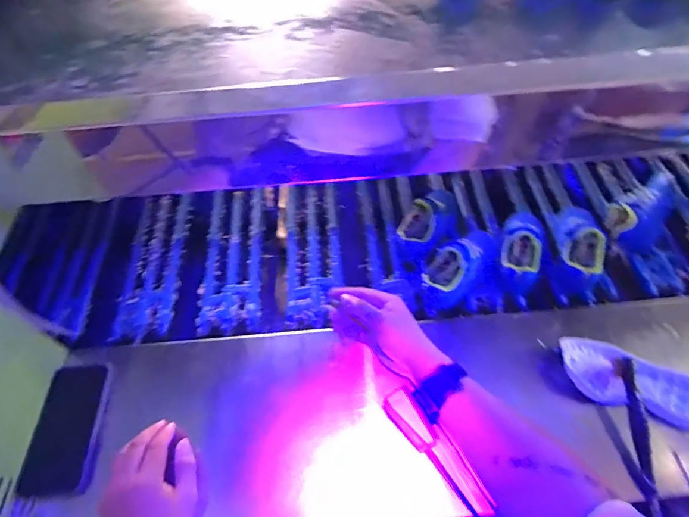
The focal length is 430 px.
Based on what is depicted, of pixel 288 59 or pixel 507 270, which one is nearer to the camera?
pixel 288 59

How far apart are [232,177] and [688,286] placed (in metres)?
0.780

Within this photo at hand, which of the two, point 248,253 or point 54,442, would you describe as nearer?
point 54,442

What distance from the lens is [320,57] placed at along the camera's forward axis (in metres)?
0.426

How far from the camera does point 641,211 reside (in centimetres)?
68.8

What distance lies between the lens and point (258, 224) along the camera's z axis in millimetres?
780

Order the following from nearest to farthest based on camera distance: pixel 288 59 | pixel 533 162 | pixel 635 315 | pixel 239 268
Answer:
pixel 288 59
pixel 635 315
pixel 239 268
pixel 533 162

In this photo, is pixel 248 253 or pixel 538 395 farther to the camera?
pixel 248 253

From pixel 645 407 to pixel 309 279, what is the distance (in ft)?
1.611

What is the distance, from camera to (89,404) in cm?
59.5

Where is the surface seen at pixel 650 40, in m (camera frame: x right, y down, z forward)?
(0.310, -0.221, 0.436)

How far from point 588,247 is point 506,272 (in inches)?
4.62

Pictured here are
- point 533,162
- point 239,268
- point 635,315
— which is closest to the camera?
point 635,315

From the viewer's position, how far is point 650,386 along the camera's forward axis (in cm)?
54.0

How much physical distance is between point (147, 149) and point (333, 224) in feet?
1.122

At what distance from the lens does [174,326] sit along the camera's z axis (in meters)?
0.671

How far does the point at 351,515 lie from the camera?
55.5 cm

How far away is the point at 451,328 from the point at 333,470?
25.5 centimetres

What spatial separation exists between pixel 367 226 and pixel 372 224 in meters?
0.010

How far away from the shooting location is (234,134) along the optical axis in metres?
0.794

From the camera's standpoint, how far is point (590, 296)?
0.670 m

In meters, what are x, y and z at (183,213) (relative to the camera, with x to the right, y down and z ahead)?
(-0.300, -0.083, 0.793)

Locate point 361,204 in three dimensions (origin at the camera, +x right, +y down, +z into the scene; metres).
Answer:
(0.030, -0.100, 0.788)
